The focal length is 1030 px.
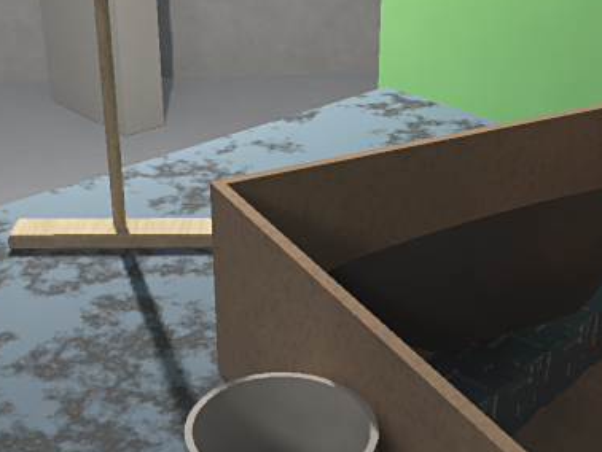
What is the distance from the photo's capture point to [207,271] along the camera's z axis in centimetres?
71.2

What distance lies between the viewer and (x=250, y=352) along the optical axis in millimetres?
548

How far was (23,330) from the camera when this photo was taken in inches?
25.27

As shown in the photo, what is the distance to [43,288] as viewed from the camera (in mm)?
690

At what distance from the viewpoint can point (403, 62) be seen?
105.0 cm

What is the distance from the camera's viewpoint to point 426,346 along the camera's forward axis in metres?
0.51

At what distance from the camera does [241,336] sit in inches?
21.90

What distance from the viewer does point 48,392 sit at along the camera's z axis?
0.58 metres

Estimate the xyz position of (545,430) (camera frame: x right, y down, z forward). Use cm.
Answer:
(12.8, 10.8, 54.8)

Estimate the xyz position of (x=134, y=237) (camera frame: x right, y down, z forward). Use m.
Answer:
(-0.120, 0.009, 0.737)

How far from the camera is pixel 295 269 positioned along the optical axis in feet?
1.55

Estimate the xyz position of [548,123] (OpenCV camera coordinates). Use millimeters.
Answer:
(153, -63, 639)
